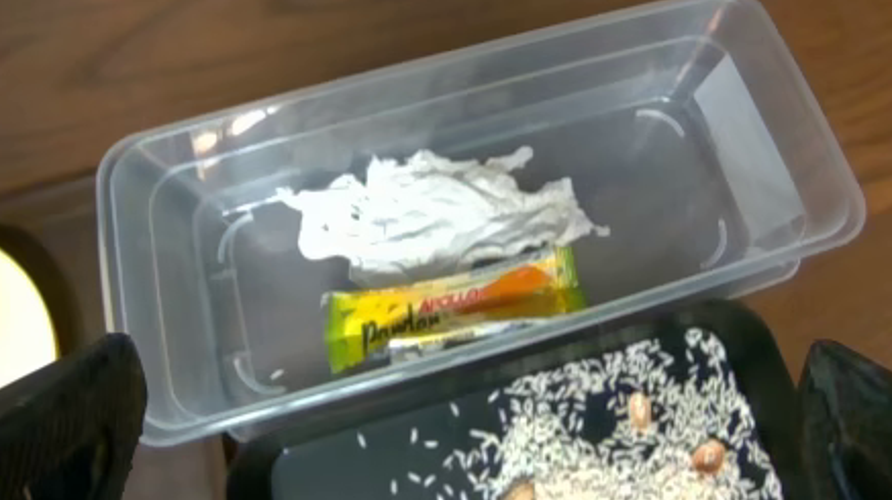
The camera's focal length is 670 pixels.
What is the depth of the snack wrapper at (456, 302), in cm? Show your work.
Actual size ≈ 13.5 cm
Opposite edges: (325, 335), (574, 273)
Size in pixels = sqrt((574 - 325)^2 + (335 - 273)^2) = 257 px
Depth = focal length * actual size / size in pixels = 670 * 13.5 / 257 = 35.2 cm
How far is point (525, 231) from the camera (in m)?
0.360
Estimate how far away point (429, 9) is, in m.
0.445
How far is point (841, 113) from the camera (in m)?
0.420
